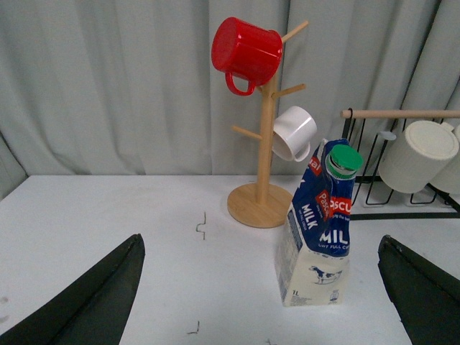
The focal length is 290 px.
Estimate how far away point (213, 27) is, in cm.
44.4
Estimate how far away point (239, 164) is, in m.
0.618
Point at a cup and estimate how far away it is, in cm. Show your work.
Location: (246, 50)
Edges: (233, 92), (255, 26)
Apparent span = sqrt((255 - 233)**2 + (92 - 26)**2) = 70 px
Actual span ~ 8.4 cm
Depth = focal length * actual span / apparent span = 290 * 8.4 / 70 = 34.8 cm
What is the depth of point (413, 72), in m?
0.513
